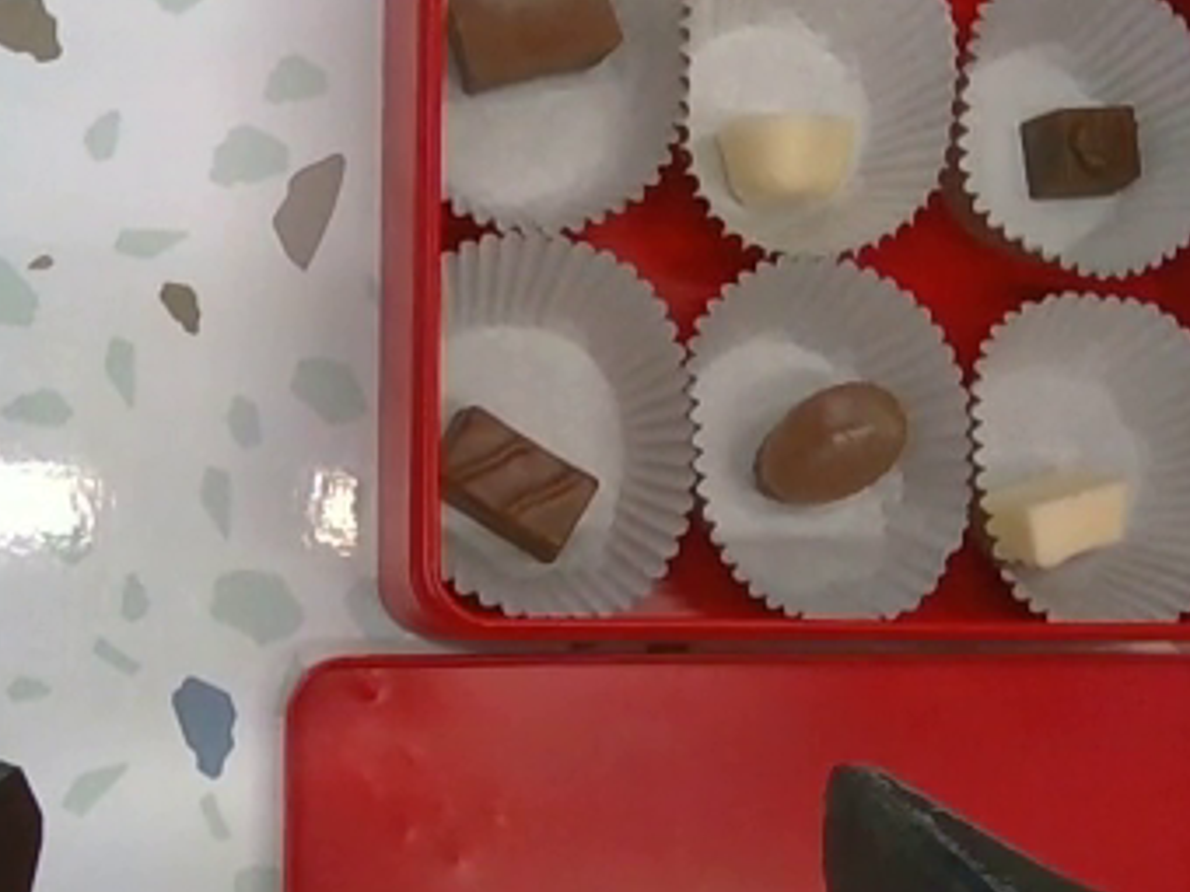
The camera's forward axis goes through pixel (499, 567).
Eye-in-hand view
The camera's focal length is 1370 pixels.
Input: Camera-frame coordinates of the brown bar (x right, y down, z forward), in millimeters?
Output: (8, -120, 300)
